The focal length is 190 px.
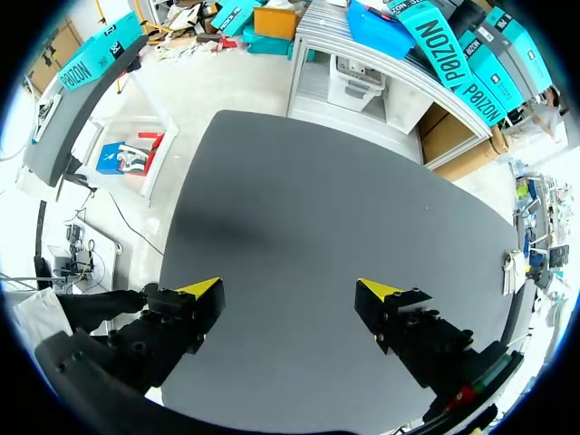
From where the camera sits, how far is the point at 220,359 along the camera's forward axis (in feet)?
0.697

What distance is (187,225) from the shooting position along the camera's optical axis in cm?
24.4

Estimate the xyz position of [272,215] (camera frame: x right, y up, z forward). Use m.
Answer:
(-0.024, 0.000, 0.261)

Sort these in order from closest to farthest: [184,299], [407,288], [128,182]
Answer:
[184,299] < [407,288] < [128,182]

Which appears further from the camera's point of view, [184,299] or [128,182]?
[128,182]

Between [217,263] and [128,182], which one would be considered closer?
[217,263]

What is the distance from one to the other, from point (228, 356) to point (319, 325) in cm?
14.3

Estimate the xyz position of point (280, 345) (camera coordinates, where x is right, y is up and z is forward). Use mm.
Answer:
(-13, -186, 228)

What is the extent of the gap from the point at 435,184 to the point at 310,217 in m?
0.285

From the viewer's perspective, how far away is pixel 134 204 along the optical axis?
39.73 inches

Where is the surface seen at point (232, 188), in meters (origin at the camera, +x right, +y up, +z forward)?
(-0.081, 0.037, 0.261)

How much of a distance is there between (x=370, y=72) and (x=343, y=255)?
1.104 m

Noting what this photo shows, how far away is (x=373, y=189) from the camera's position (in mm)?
287

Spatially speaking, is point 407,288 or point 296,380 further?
point 407,288

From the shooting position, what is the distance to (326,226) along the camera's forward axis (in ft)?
0.877

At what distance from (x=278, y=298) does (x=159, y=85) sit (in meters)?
1.999

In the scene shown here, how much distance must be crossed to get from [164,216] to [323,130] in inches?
44.14

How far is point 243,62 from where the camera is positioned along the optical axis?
4.082 feet

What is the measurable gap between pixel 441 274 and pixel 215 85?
1714mm

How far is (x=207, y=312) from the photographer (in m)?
0.086

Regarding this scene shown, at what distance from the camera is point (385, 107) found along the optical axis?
107.6 cm

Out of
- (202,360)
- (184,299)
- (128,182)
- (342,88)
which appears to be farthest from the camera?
(128,182)

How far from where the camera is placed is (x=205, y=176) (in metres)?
0.260
